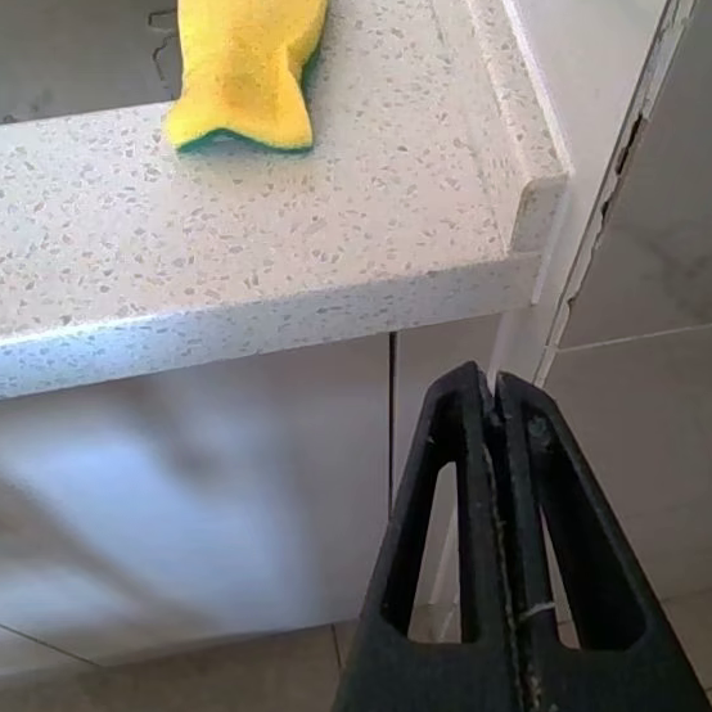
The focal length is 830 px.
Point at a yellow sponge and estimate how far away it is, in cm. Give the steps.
Pixel: (249, 5)
Edges: (181, 50), (308, 62)
Apparent span = sqrt((308 - 181)^2 + (62 - 50)^2) = 128 px
True span: about 4.9 cm
Depth = focal length * true span / apparent span = 830 * 4.9 / 128 = 31.8 cm
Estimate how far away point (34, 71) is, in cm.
62.0
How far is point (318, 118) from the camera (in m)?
0.320
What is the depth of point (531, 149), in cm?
26.7
